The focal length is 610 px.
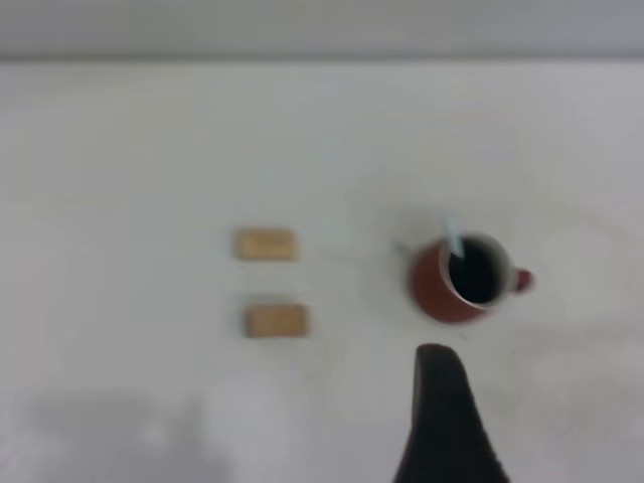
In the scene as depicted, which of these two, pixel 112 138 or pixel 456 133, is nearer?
pixel 112 138

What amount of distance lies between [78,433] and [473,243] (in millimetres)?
420

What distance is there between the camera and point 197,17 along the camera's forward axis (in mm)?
679

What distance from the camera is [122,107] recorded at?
675mm

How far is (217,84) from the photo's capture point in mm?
713

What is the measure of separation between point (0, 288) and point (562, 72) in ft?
2.36

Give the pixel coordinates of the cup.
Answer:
(443,296)

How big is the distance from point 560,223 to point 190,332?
452 millimetres

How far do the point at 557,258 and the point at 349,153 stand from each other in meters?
0.28

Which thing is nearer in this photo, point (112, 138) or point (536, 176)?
point (112, 138)

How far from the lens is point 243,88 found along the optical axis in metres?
0.72

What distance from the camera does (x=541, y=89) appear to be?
2.679 ft

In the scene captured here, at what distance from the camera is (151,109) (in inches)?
26.85

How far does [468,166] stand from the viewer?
748mm

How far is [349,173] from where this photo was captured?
2.319 feet

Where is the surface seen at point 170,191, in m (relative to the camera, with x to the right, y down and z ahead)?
(-0.166, -0.060, 0.651)

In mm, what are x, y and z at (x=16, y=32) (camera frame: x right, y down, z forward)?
(-332, -231, 662)

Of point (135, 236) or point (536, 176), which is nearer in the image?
point (135, 236)
